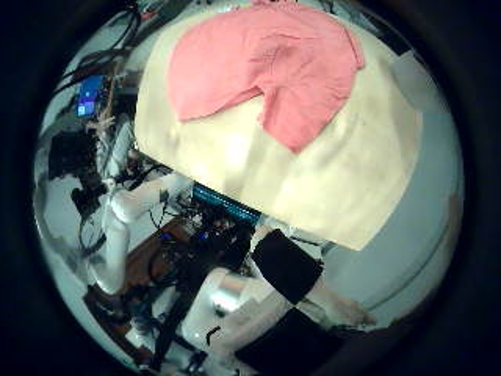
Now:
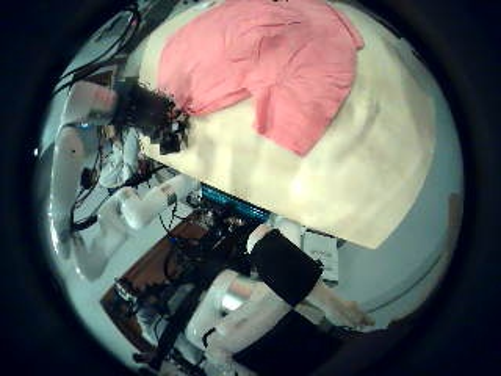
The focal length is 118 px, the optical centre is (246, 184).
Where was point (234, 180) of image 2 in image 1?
[227, 180]
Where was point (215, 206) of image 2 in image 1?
[204, 207]
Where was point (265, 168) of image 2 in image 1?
[258, 169]
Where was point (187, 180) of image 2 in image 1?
[179, 180]
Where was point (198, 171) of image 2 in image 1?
[191, 169]
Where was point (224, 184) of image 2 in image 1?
[217, 183]
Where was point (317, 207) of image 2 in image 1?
[305, 207]
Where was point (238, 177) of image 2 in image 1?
[232, 177]
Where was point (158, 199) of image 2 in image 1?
[150, 194]
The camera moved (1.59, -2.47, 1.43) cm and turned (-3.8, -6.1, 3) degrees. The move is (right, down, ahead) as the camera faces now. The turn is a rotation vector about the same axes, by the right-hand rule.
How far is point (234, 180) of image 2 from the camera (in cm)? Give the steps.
Same point in image 1: (227, 180)
Lens distortion: small
Corrected for the turn = (227, 180) rotated by (3.8, 6.1, -3) degrees = (239, 173)
Shift in y = 173 - 180 = -7 px, too small to triangulate
Estimated depth ≈ 36.0 cm
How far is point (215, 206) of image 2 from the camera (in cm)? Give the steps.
Same point in image 1: (204, 207)
Lens distortion: small
Corrected for the turn = (204, 207) rotated by (3.8, 6.1, -3) degrees = (219, 200)
Shift in y = 200 - 206 = -6 px, too small to triangulate
Estimated depth ≈ 53.3 cm
